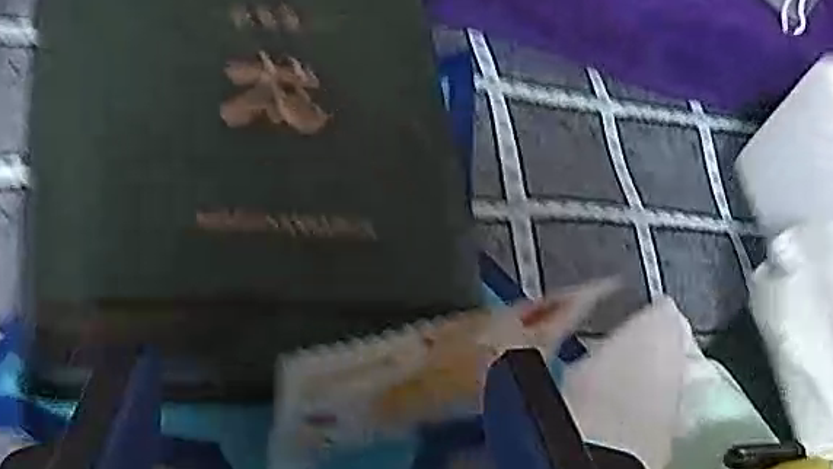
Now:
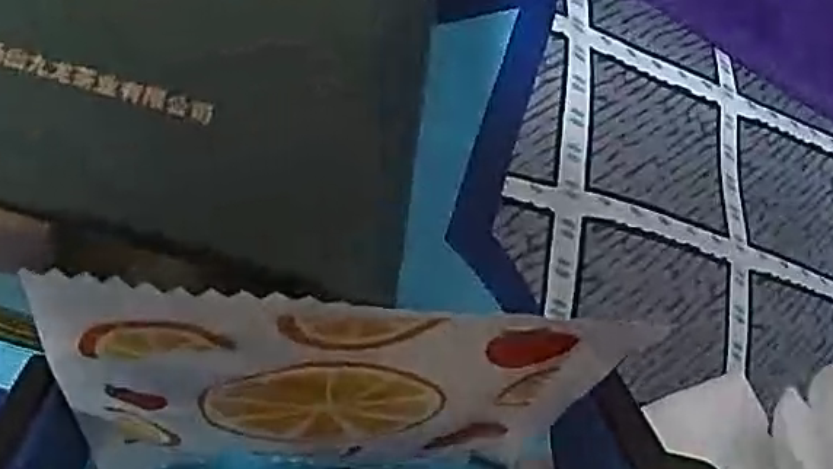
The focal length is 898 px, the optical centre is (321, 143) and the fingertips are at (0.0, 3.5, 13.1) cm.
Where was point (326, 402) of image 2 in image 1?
[426, 387]
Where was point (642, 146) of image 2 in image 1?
[556, 157]
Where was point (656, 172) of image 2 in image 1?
[570, 173]
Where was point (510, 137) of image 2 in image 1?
[468, 174]
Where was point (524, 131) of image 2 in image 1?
[475, 167]
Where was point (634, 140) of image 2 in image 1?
[549, 154]
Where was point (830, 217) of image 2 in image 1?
[697, 171]
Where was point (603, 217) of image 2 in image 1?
[543, 215]
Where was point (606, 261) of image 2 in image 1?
[553, 245]
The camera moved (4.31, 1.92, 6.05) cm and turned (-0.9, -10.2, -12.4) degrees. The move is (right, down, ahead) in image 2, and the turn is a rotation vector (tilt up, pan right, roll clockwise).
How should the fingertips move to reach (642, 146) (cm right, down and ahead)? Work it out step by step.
Match in image 1: (556, 157)
Lens distortion: too large to triangulate
Estimated depth ≈ 17.8 cm
Right of the camera ≈ 6.7 cm
Down from the camera ≈ 0.0 cm
Offset = (right, down, depth) − fingertips = (6.7, 0.0, 17.8) − (0.0, 3.5, 13.1) = (6.7, -3.5, 4.7) cm
Between the fingers? no
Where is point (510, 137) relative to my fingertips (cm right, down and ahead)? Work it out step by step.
Match in image 1: (468, 174)
Lens distortion: small
Corrected for the turn = (468, 174) rotated by (0.9, 10.2, 12.4) degrees = (628, 211)
Shift in x = 628 − 510 = 118 px
Pixels from centre = 628 − 321 = 307 px
Depth = (focal length × move right − pixels from centre × move ahead) / shift = (898 × 4.31 − 307 × 6.05) / 118 = (3870.38 − 1857.35) / 118 = 2013.03 / 118 = 17.1 cm
Right of the camera = (x − centre x) × depth / focal length = (510 − 321) × 17.1 / 898 = 3.6 cm
Down from the camera = (y − centre y) × depth / focal length = (137 − 143) × 17.1 / 898 = -0.1 cm
Offset = (right, down, depth) − fingertips = (3.6, -0.1, 17.1) − (0.0, 3.5, 13.1) = (3.6, -3.6, 4.0) cm
Between the fingers? no
